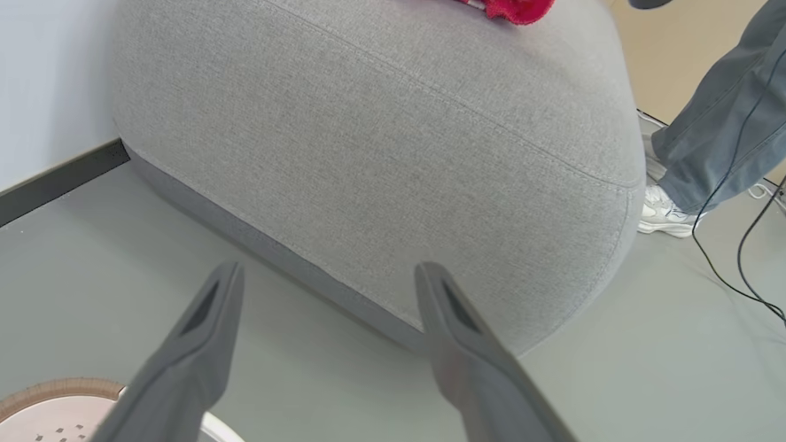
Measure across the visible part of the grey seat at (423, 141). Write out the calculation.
Physical size ≈ 51.1 cm
Opposite edges: (114, 45), (638, 209)
Apparent size = sqrt((638 - 114)^2 + (209 - 45)^2) = 549 px
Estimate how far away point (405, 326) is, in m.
0.474
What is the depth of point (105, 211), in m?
0.583
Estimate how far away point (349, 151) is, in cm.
37.7
